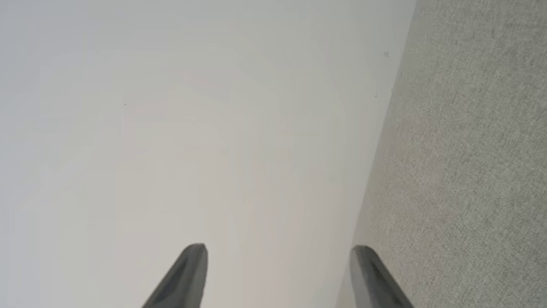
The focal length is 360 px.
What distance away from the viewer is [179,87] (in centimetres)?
59.6

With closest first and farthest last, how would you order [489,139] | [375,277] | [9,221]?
[375,277]
[489,139]
[9,221]

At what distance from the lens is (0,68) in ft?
1.870

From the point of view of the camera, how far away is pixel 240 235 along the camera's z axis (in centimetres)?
71.8

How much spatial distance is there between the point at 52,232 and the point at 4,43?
1.116ft

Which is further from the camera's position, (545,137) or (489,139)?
(489,139)

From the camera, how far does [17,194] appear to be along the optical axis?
651 millimetres

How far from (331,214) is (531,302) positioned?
0.552 meters

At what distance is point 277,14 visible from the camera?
22.21 inches

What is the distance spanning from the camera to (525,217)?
17.2 cm

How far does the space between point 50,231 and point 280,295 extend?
1.586ft

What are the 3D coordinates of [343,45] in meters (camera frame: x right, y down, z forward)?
(0.109, -0.167, 0.588)

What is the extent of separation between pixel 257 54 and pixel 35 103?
363 millimetres

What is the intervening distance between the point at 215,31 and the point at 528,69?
0.459 m

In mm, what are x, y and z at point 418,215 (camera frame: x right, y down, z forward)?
(110, 47, 272)

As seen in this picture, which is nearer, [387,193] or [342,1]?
[387,193]

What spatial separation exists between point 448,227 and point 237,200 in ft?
1.615

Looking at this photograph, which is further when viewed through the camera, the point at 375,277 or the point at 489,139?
the point at 489,139

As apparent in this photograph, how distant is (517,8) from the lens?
201mm

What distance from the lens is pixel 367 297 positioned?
8.4cm

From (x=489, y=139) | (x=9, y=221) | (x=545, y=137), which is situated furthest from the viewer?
(x=9, y=221)

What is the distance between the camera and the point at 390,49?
59.3 centimetres

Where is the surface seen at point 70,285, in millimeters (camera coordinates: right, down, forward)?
(-425, 274, 736)
